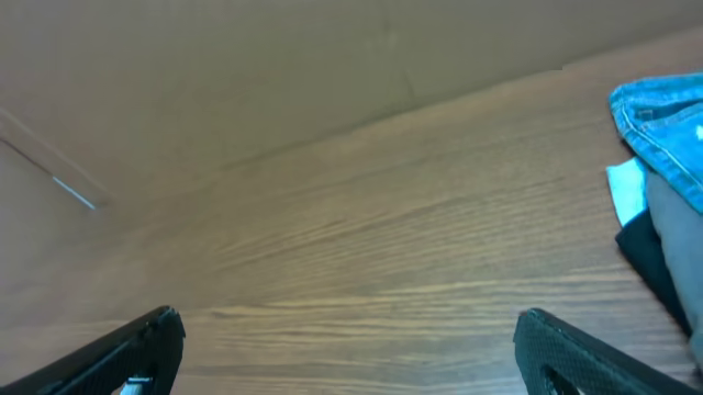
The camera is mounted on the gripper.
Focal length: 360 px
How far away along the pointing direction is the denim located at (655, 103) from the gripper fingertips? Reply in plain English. Looks like 12.1 inches.
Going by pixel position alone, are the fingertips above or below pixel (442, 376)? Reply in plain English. In the photo, the fingertips are above pixel (442, 376).
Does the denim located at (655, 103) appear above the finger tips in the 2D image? Yes.
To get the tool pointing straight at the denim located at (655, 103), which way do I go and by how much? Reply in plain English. 12.6 inches to the right and 0.2 inches up, then it's aligned.
